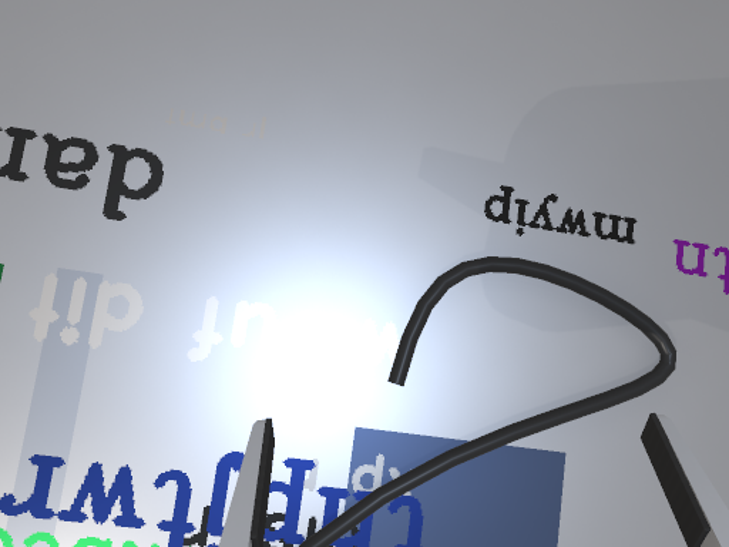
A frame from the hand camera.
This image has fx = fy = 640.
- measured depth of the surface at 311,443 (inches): 9.1
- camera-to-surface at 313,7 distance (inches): 9.9
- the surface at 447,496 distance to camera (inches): 9.3
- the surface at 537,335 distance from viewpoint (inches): 9.7
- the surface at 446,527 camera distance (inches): 9.2
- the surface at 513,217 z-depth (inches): 9.9
